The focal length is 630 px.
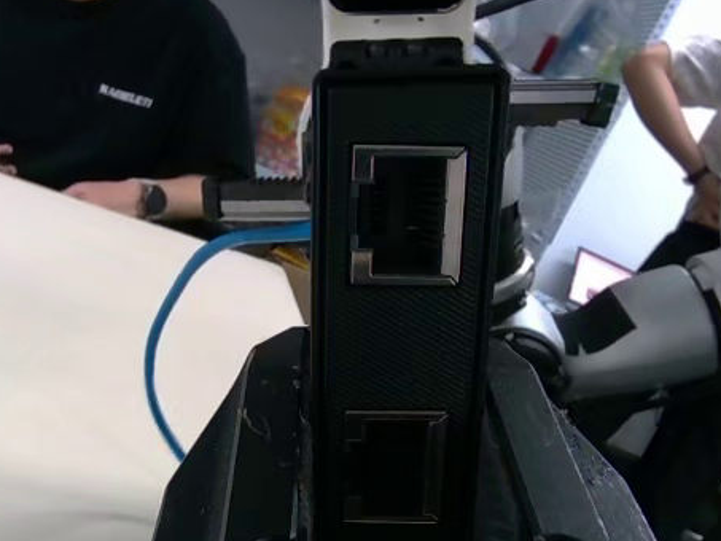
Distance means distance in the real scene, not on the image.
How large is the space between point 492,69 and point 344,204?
0.02 metres

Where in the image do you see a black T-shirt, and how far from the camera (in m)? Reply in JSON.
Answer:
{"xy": [64, 54], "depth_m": 0.833}

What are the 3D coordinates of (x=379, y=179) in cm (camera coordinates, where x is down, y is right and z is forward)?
(-1.0, 0.2, 7.2)

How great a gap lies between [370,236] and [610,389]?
29.0 centimetres

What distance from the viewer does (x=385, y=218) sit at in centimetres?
7.2

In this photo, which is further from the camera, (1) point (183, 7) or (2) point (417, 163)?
(1) point (183, 7)

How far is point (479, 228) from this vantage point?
7.2cm

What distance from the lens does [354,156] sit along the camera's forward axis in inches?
2.84

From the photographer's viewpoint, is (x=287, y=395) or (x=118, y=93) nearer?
(x=287, y=395)

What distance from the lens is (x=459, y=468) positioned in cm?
7.2

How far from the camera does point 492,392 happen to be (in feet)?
0.25

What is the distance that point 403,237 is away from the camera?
72mm

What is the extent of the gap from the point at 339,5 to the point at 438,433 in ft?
0.35

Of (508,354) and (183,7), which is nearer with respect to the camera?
(508,354)

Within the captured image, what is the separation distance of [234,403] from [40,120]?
0.91m

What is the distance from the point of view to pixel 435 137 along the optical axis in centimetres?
7.2

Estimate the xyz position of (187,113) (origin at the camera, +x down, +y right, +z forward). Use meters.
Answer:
(-0.227, -0.251, 0.900)

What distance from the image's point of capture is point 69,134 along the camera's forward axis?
852mm
